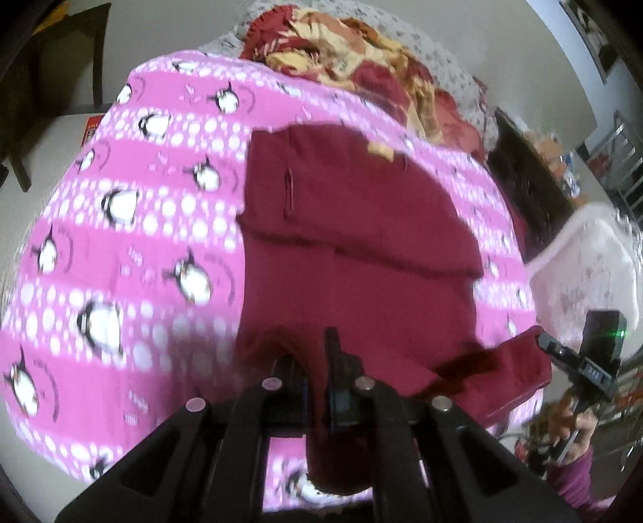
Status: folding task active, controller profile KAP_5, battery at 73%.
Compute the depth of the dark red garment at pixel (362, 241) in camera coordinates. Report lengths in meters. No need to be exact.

0.29

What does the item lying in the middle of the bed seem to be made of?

Soft knitted or fleecy fabric

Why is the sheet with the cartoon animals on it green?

The sheet isn't green; it's pink with white spots and stripes of brighter pink.

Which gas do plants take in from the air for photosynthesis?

Carbon dioxide

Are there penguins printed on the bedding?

Yes, the sheet has penguins printed on it.

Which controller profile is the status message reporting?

KAP_5

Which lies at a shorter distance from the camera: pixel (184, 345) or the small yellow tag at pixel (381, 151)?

pixel (184, 345)

